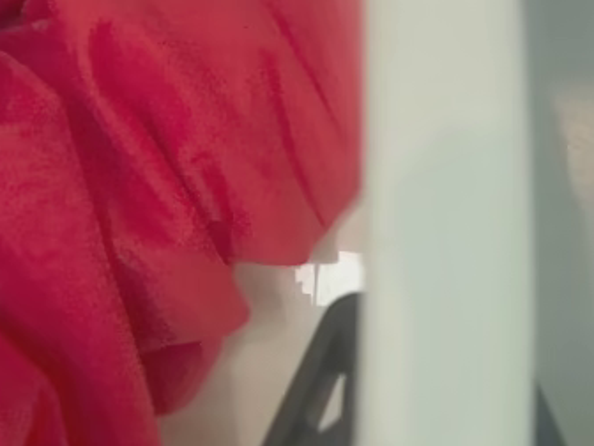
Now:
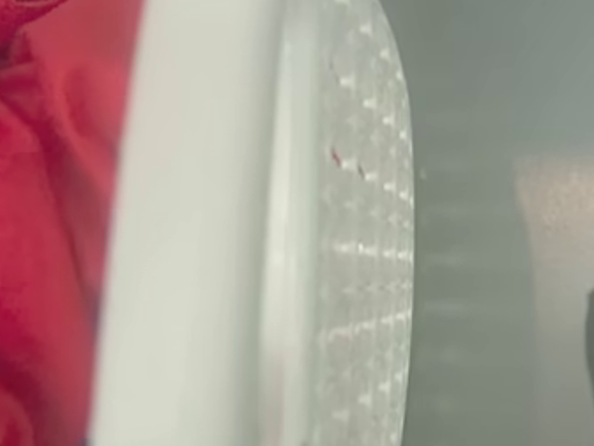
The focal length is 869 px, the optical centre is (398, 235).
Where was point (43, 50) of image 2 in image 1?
[63, 5]
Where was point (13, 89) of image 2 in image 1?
[30, 47]
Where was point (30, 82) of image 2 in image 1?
[49, 40]
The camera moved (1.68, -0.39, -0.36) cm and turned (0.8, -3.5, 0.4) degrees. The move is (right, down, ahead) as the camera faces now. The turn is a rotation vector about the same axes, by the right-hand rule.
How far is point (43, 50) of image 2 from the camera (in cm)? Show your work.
In image 1: (63, 5)
Lens distortion: small
With the camera's turn undone = (63, 5) rotated by (-0.8, 3.5, -0.4) degrees = (122, 25)
Disparity in x = 122 - 43 = 79 px
Pixels from centre = 122 - 398 = -276 px
Depth = (focal length × move right - pixels from centre × move ahead) / disparity = (869 × 1.68 - (-276) × (-0.36)) / 79 = (1459.92 - 99.36) / 79 = 1360.56 / 79 = 17.2 cm
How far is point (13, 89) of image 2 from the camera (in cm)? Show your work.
In image 1: (30, 47)
Lens distortion: small
With the camera's turn undone = (30, 47) rotated by (-0.8, 3.5, -0.4) degrees = (91, 66)
Disparity in x = 91 - 13 = 78 px
Pixels from centre = 91 - 398 = -307 px
Depth = (focal length × move right - pixels from centre × move ahead) / disparity = (869 × 1.68 - (-307) × (-0.36)) / 78 = (1459.92 - 110.52) / 78 = 1349.4 / 78 = 17.3 cm
